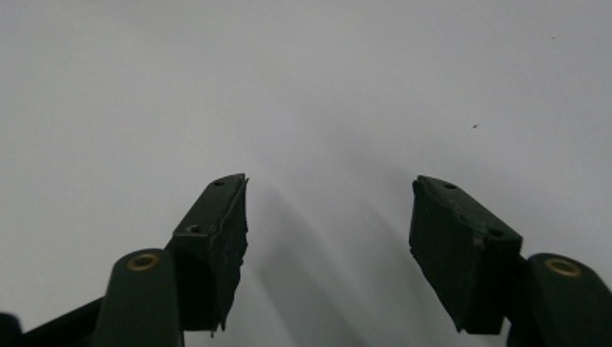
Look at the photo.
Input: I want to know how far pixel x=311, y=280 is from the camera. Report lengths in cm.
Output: 11.2 centimeters.
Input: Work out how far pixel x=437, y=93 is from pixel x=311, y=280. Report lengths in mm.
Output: 94 millimeters.
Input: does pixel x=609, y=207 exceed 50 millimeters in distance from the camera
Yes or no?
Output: Yes.
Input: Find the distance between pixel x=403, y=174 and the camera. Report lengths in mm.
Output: 129 millimeters.
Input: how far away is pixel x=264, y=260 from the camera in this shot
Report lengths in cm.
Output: 11.6 centimeters.
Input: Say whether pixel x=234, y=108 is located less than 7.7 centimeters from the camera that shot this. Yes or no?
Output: No.
